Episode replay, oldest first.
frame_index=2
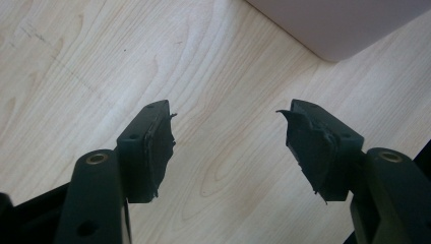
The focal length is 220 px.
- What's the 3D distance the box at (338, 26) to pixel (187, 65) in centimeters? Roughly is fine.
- I get 14 centimetres.
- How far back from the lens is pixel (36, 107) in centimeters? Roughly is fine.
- That's 23 centimetres.
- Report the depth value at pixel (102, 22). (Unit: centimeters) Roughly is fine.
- 23 centimetres from the camera.
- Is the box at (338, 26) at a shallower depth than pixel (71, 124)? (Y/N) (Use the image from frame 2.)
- Y
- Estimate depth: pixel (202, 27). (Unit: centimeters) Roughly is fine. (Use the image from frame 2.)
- Roughly 23 centimetres from the viewpoint.
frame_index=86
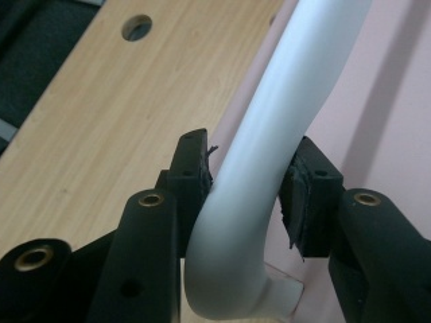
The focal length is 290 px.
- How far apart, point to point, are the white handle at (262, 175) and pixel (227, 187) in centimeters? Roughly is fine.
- About 1 centimetre, straight-line.
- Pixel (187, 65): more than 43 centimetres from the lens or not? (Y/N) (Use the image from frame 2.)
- N
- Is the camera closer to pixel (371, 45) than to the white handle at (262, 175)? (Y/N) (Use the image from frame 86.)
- N
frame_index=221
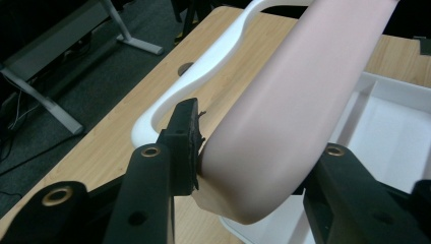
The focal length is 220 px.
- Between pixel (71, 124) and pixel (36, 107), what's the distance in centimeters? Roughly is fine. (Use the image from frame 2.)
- Straight line: 4 centimetres.
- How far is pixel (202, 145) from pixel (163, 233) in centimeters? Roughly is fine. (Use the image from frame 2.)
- Looks like 10 centimetres.
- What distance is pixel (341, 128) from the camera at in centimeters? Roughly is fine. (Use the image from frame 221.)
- The depth is 24 centimetres.
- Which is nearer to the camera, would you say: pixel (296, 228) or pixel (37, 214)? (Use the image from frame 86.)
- Pixel (296, 228), it seems.
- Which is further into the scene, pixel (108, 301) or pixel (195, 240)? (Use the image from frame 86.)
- My answer is pixel (195, 240).
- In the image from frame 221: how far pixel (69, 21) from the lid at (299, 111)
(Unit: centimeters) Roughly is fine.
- Best guess: 180 centimetres.
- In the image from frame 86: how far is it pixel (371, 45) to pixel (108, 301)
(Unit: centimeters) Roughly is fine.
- Estimated: 24 centimetres.
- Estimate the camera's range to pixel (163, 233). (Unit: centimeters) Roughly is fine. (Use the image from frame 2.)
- Close to 22 centimetres.
